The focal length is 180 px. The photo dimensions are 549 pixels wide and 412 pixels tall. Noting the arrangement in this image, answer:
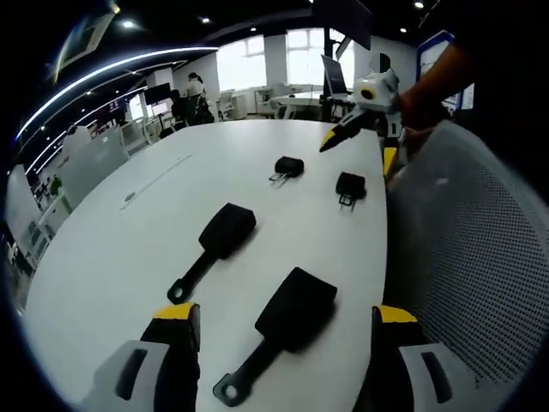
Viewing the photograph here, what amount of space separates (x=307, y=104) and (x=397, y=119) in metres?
1.743

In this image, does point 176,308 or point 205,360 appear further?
point 205,360

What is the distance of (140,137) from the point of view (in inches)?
75.81

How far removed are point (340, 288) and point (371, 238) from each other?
0.089 m

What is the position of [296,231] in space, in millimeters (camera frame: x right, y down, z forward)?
(19, 17, 244)

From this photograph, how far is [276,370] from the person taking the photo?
121mm

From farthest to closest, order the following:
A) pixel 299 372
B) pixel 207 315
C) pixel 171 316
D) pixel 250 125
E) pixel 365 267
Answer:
pixel 250 125 → pixel 365 267 → pixel 207 315 → pixel 299 372 → pixel 171 316

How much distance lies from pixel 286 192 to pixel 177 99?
320.1 centimetres

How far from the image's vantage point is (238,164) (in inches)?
16.18

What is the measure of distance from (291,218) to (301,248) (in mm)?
56

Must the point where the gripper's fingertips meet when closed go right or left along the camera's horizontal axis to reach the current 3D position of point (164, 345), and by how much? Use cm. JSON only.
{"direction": "left", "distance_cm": 5.7}

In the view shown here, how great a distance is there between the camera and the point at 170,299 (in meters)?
0.168

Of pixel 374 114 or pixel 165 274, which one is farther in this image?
pixel 374 114

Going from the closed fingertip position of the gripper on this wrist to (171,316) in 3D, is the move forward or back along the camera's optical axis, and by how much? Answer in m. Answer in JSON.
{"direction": "back", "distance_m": 0.040}

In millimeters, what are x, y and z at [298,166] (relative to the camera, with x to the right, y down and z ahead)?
(30, -102, 346)

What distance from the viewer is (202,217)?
0.278 metres

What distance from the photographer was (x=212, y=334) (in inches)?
5.80

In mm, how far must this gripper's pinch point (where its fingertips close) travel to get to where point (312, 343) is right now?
67

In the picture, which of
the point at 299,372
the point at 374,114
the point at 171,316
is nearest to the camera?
the point at 171,316

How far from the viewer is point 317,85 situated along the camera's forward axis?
2.996m

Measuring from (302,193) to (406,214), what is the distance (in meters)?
0.173

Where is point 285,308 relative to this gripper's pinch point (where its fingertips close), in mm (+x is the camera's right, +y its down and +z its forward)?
(-1, 19, 28)

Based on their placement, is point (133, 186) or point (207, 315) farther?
point (133, 186)

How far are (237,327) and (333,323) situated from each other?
0.095m

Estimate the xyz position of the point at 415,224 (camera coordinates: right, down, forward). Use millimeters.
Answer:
(174, 7, 192)

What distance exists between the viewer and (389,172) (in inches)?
9.62

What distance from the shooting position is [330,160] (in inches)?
15.56
